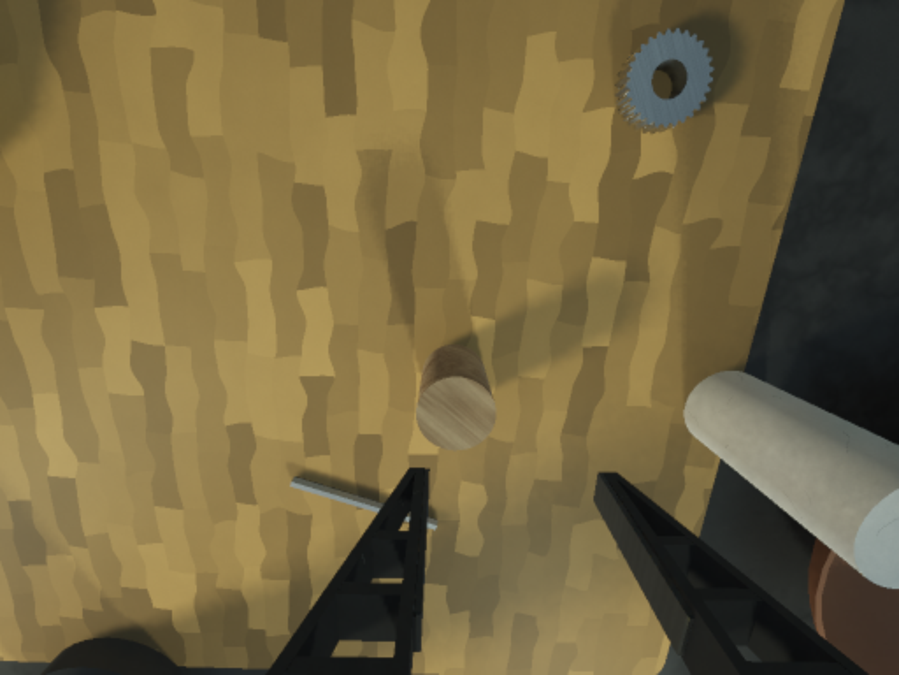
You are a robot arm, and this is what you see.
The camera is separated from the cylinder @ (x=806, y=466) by 14 centimeters.
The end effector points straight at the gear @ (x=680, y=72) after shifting 8 centimeters to the right and 12 centimeters up.
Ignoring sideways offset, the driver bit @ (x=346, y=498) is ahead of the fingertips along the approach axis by 10 centimeters.
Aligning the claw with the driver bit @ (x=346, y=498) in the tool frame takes 7 centimeters to the left and 8 centimeters down.
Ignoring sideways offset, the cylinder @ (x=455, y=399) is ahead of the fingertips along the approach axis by 6 centimeters.
